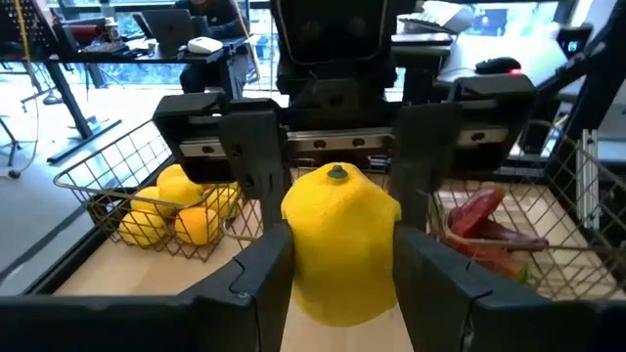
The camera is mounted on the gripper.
Question: wondering how long the lemon seen at (339, 211) is
A. 2 inches
B. 4 inches
Answer: A

Question: 3 inches of clearance, enough for the lemon seen at (339, 211)?
A. No
B. Yes
Answer: B

